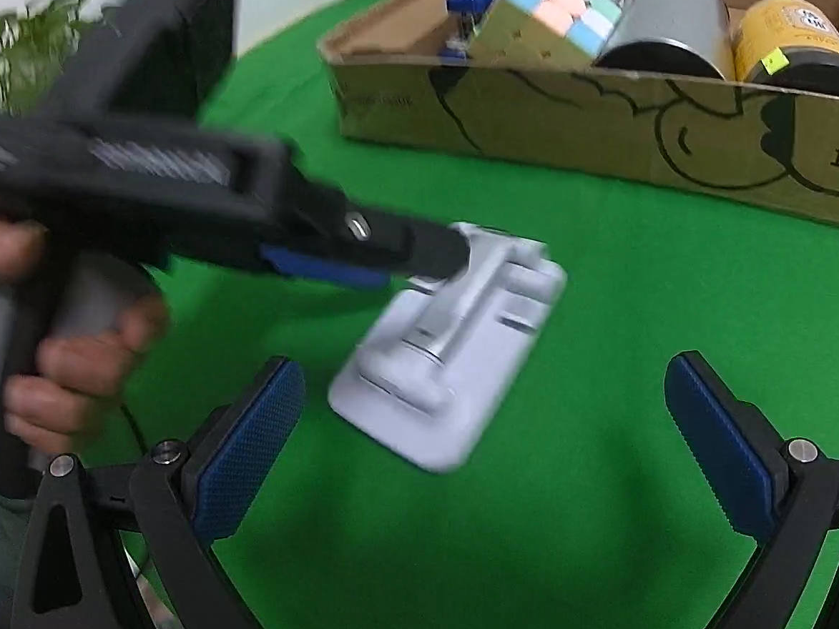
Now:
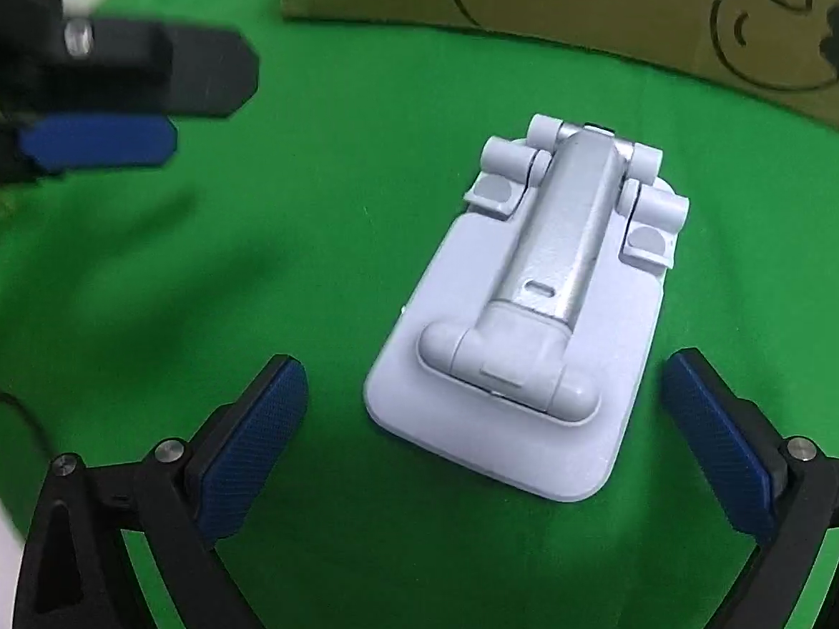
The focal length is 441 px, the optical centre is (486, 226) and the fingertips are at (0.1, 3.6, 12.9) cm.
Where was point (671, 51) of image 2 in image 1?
[630, 166]
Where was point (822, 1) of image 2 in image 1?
[753, 102]
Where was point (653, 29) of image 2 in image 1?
[612, 149]
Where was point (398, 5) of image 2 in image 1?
[422, 134]
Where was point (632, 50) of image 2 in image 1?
[599, 167]
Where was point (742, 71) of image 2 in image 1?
[695, 177]
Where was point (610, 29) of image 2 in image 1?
[578, 152]
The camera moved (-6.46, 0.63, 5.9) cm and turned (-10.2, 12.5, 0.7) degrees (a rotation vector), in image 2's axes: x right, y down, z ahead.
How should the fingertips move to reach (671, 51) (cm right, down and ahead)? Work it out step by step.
Same point in image 1: (630, 166)
Lens distortion: too large to triangulate
Depth by eye: about 20.0 cm
Right of the camera: about 9.6 cm
Down from the camera: about -9.0 cm
From the fingertips = (right, down, depth) - fingertips = (9.6, -9.0, 20.0) - (0.1, 3.6, 12.9) = (9.5, -12.6, 7.1) cm
Would the fingertips close on that exact spot? no
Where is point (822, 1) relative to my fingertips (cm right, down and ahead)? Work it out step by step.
Same point in image 1: (753, 102)
Lens distortion: too large to triangulate
Depth by eye: about 13.9 cm
Right of the camera: about 15.6 cm
Down from the camera: about -10.5 cm
From the fingertips = (right, down, depth) - fingertips = (15.6, -10.5, 13.9) - (0.1, 3.6, 12.9) = (15.5, -14.1, 1.0) cm
Would the fingertips close on that exact spot? no
